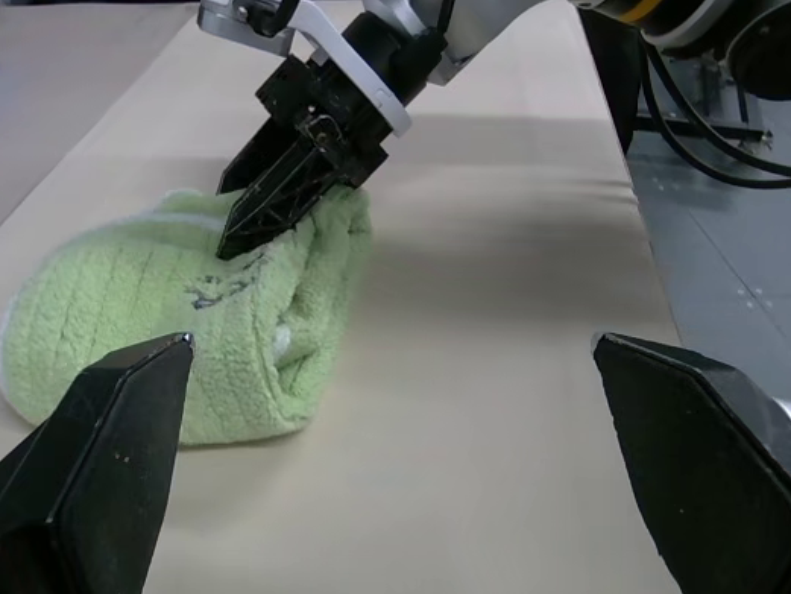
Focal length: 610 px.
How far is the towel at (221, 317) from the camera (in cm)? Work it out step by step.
Physical size ~ 14.7 cm
Edges: (4, 321), (347, 315)
Size in the image = sqrt((347 - 4)**2 + (321 - 315)**2) = 343 px
Depth = focal length * physical size / size in the image = 610 * 14.7 / 343 = 26.1 cm
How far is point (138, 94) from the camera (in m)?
0.51
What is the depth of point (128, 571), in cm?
7.3
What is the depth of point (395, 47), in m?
0.28
